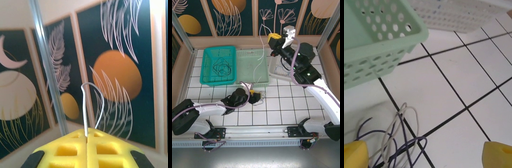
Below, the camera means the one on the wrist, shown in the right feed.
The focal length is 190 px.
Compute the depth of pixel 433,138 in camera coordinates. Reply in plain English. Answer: The camera is 8.8 in from pixel 433,138.
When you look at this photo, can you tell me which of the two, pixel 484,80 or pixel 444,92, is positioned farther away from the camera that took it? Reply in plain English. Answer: It's pixel 484,80.
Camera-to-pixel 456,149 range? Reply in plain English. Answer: Roughly 9.1 in.
